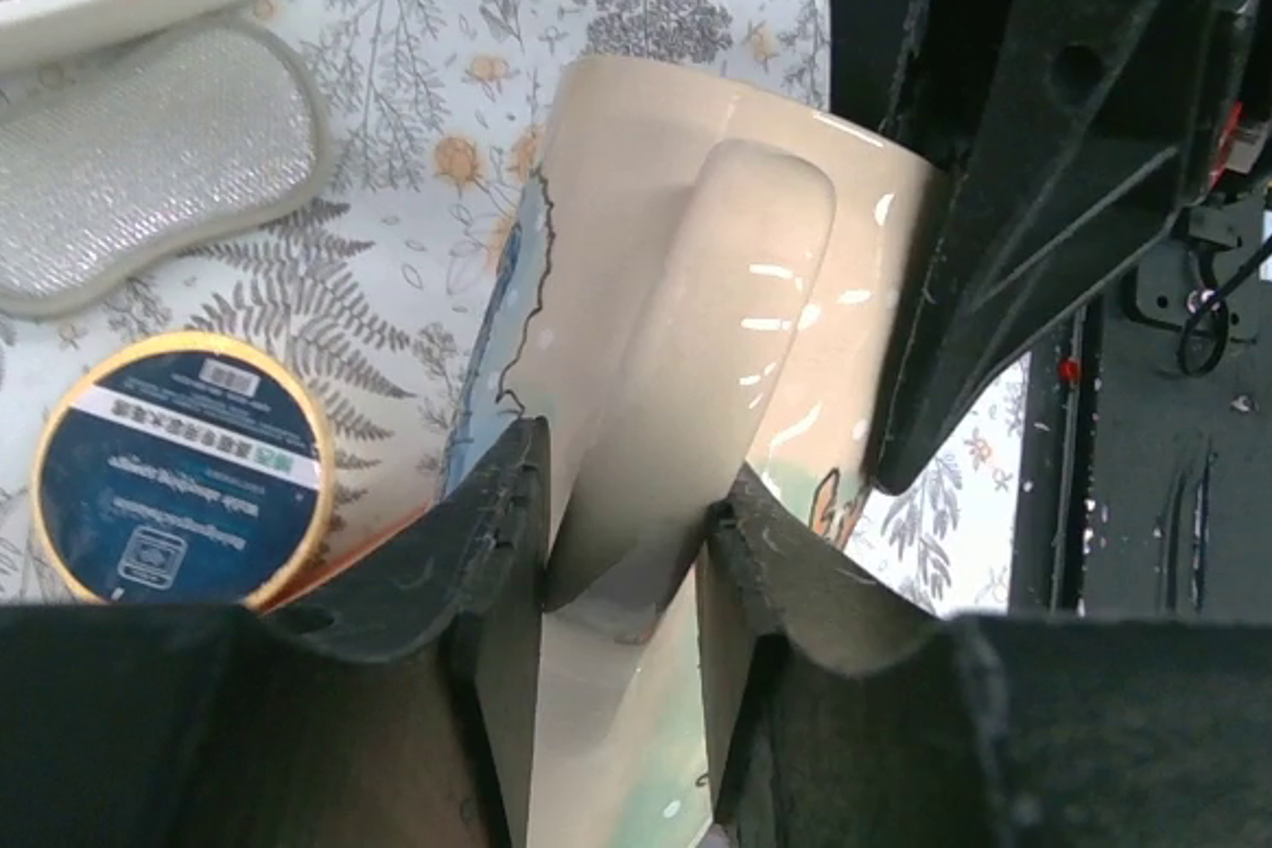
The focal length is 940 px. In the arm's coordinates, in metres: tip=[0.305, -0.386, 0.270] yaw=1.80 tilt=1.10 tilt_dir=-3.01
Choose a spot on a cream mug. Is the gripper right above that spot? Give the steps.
Cream mug: pixel (678, 258)
Going straight down, the gripper lands at: (622, 451)
Error right in the image: about 0.002 m
Error up in the image: about 0.023 m
Image right, in the arm's axes = (cos(yaw), sin(yaw)) = (cos(1.80), sin(1.80)) = (-0.227, 0.974)
Image up, in the arm's axes = (-sin(yaw), cos(yaw)) = (-0.974, -0.227)
Move = error right * image right + error up * image up = 0.002 * (-0.227, 0.974) + 0.023 * (-0.974, -0.227) = (-0.023, -0.003) m
New position = tip + move = (0.305, -0.386) + (-0.023, -0.003) = (0.282, -0.389) m
Length of the move = sqrt((-0.023)^2 + (-0.003)^2) = 0.023 m
Lined up (within 0.02 m)? 0.023 >= 0.02, so no
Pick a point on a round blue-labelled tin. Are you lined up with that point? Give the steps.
Round blue-labelled tin: pixel (171, 466)
Going straight down, the gripper lands at: (622, 451)
Error right in the image: about -0.129 m
Error up in the image: about 0.013 m
Image right, in the arm's axes = (cos(yaw), sin(yaw)) = (cos(1.80), sin(1.80)) = (-0.227, 0.974)
Image up, in the arm's axes = (-sin(yaw), cos(yaw)) = (-0.974, -0.227)
Move = error right * image right + error up * image up = -0.129 * (-0.227, 0.974) + 0.013 * (-0.974, -0.227) = (0.017, -0.129) m
New position = tip + move = (0.305, -0.386) + (0.017, -0.129) = (0.322, -0.515) m
Length of the move = sqrt(0.017^2 + (-0.129)^2) = 0.130 m
Lined up (within 0.02 m)? 0.130 >= 0.02, so no
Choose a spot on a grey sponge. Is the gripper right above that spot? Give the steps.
Grey sponge: pixel (123, 178)
Going straight down, the gripper lands at: (622, 451)
Error right in the image: about -0.163 m
Error up in the image: about 0.126 m
Image right, in the arm's axes = (cos(yaw), sin(yaw)) = (cos(1.80), sin(1.80)) = (-0.227, 0.974)
Image up, in the arm's axes = (-sin(yaw), cos(yaw)) = (-0.974, -0.227)
Move = error right * image right + error up * image up = -0.163 * (-0.227, 0.974) + 0.126 * (-0.974, -0.227) = (-0.086, -0.187) m
New position = tip + move = (0.305, -0.386) + (-0.086, -0.187) = (0.219, -0.573) m
Length of the move = sqrt((-0.086)^2 + (-0.187)^2) = 0.206 m
Lined up (within 0.02 m)? 0.206 >= 0.02, so no
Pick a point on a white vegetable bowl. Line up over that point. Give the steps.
White vegetable bowl: pixel (36, 7)
Going straight down, the gripper lands at: (622, 451)
Error right in the image: about -0.173 m
Error up in the image: about 0.161 m
Image right, in the arm's axes = (cos(yaw), sin(yaw)) = (cos(1.80), sin(1.80)) = (-0.227, 0.974)
Image up, in the arm's axes = (-sin(yaw), cos(yaw)) = (-0.974, -0.227)
Move = error right * image right + error up * image up = -0.173 * (-0.227, 0.974) + 0.161 * (-0.974, -0.227) = (-0.118, -0.205) m
New position = tip + move = (0.305, -0.386) + (-0.118, -0.205) = (0.187, -0.591) m
Length of the move = sqrt((-0.118)^2 + (-0.205)^2) = 0.237 m
Lined up before moving (within 0.02 m)? 0.237 >= 0.02, so no
